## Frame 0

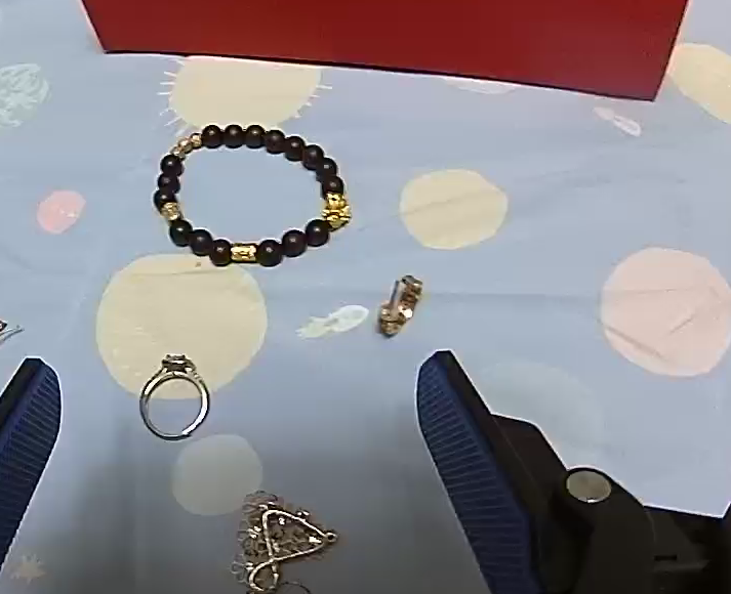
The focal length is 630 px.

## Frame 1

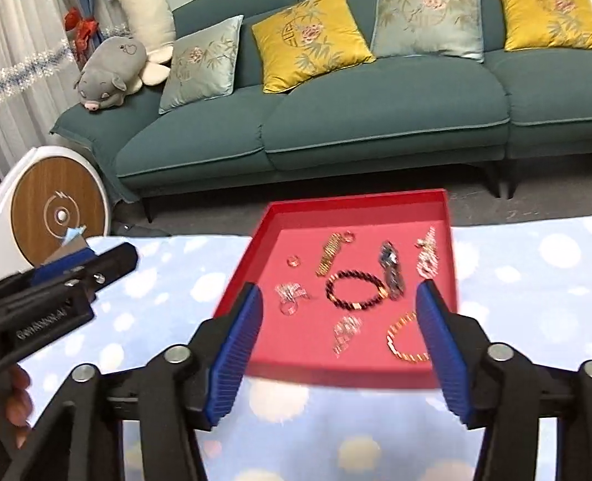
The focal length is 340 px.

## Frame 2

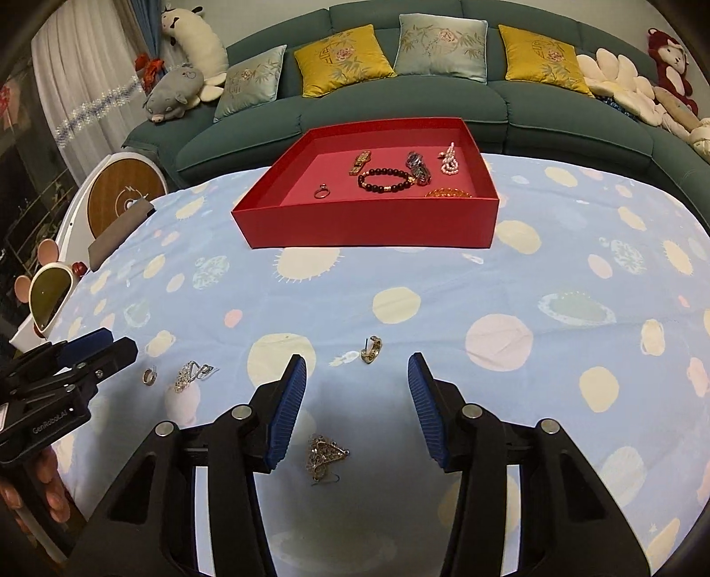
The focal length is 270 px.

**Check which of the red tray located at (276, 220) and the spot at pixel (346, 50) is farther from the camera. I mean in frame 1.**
My answer is the spot at pixel (346, 50).

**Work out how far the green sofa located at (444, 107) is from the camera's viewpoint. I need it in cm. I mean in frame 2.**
It's about 68.0cm away.

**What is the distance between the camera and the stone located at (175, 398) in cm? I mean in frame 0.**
Close to 17.2cm.

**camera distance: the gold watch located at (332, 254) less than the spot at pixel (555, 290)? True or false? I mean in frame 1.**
False

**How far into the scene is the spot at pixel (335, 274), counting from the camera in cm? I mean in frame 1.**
Approximately 40.7cm.

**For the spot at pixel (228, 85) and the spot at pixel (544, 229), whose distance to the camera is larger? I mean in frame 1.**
My answer is the spot at pixel (228, 85).

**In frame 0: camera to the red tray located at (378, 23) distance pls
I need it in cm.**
Close to 21.2cm.

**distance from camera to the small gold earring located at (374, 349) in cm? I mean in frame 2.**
17.4cm from the camera.

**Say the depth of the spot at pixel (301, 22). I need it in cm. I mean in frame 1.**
110.1cm from the camera.

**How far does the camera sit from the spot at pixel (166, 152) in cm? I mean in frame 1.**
It's about 111.3cm away.

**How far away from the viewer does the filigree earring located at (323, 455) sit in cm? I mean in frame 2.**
Close to 13.6cm.

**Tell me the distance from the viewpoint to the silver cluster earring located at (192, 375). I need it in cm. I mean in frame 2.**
I'd say 18.7cm.

